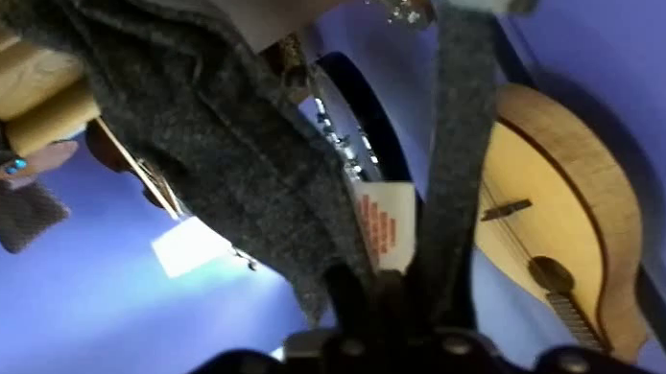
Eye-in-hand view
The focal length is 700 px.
the spot at pixel [200, 320] distance to camera: 4.41 m
the spot at pixel [349, 117] vs the spot at pixel [122, 265] nearer: the spot at pixel [349, 117]
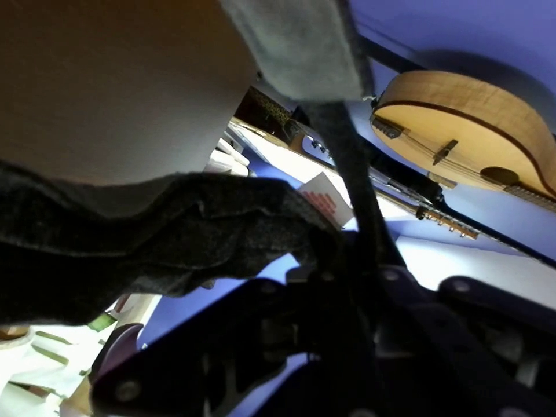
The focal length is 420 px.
the spot at pixel [537, 32] distance to camera: 0.49 m
the spot at pixel [39, 375] vs the spot at pixel [454, 41] nearer: the spot at pixel [454, 41]
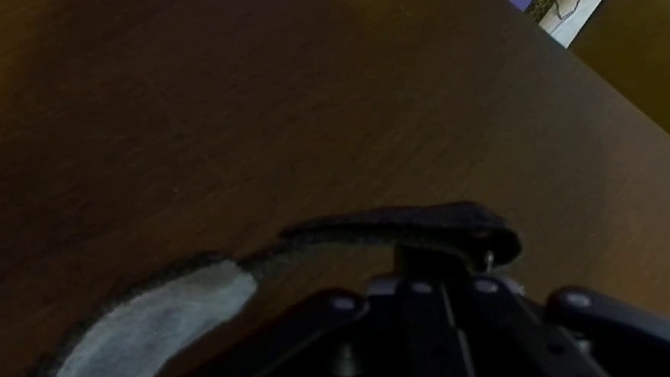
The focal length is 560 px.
the spot at pixel [625, 318] distance to camera: 0.11 m
the spot at pixel [186, 238] vs the spot at pixel [448, 15] nearer: the spot at pixel [186, 238]
